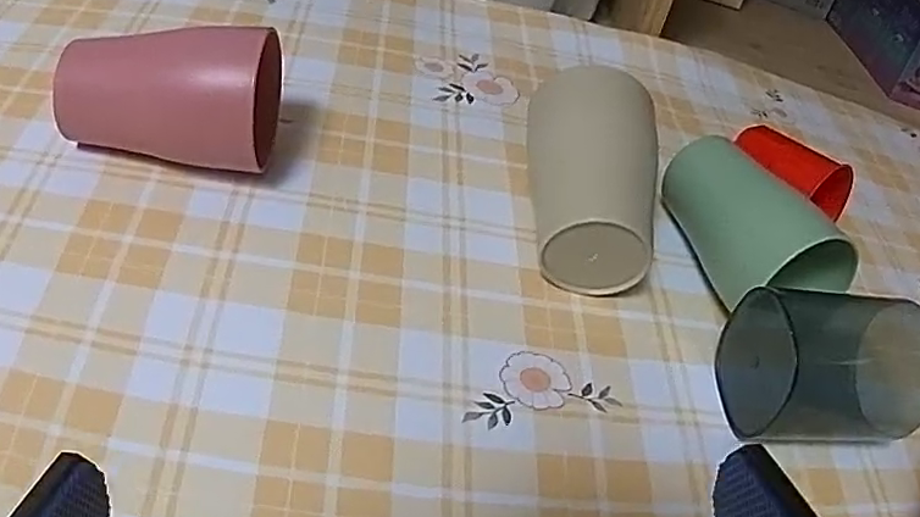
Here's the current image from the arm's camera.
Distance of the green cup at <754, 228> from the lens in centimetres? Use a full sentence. The green cup at <754, 228> lies at roughly 33.2 cm from the camera.
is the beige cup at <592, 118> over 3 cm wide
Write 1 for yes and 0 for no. 1
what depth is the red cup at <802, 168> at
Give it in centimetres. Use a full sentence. The camera depth at the red cup at <802, 168> is 38.7 cm.
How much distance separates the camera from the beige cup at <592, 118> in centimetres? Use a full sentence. The photo places the beige cup at <592, 118> at a depth of 35.9 cm.
